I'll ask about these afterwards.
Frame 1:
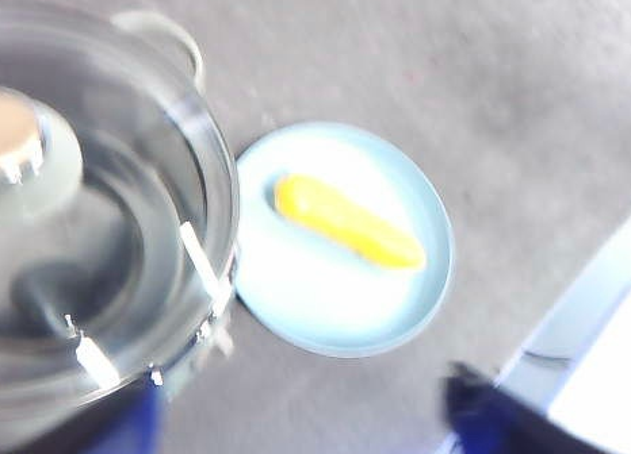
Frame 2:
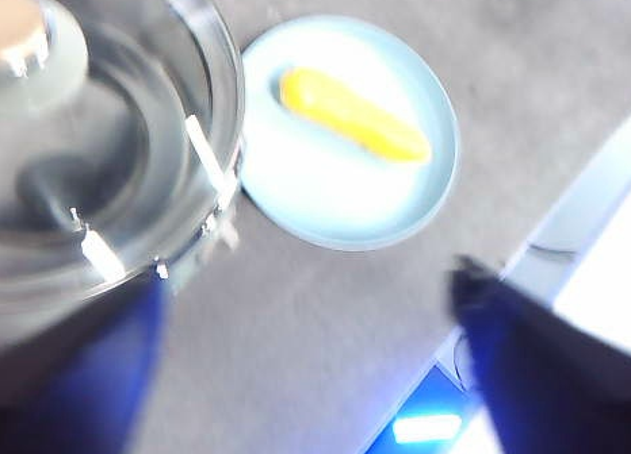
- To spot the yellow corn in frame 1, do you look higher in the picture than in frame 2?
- no
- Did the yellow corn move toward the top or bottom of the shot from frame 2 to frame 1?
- bottom
